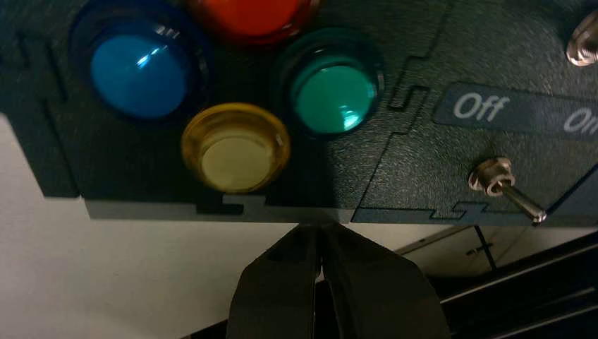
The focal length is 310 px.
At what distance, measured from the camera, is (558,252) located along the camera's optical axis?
346 millimetres

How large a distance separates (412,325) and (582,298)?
1.240 ft

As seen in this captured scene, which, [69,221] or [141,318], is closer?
[69,221]

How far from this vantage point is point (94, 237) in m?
0.238

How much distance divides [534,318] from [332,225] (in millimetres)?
343

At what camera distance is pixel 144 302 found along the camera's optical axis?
312 mm

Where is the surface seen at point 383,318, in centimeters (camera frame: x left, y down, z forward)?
(-1.9, 3.3, 6.9)

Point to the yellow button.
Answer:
(235, 150)

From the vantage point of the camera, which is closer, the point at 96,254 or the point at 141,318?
the point at 96,254

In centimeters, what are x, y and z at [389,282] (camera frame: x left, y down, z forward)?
(-2.2, 2.7, 7.5)

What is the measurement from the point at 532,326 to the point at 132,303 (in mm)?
416

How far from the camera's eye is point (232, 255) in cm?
28.1

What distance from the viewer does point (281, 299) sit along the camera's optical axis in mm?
71

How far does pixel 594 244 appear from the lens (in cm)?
33.5

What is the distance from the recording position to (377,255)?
0.294ft

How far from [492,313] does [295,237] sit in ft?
1.161

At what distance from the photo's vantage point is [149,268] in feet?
0.904

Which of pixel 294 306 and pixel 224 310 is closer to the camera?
pixel 294 306
